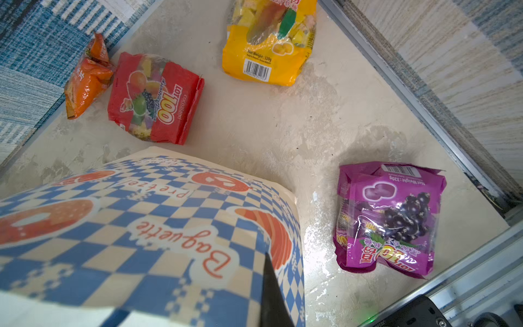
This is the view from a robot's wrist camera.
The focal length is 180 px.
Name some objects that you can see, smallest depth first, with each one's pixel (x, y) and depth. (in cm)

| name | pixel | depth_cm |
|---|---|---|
| purple candy bag | [388, 214] | 24.7 |
| yellow candy bag | [269, 41] | 30.3 |
| red candy bag | [153, 98] | 33.3 |
| orange snack bag | [93, 74] | 35.9 |

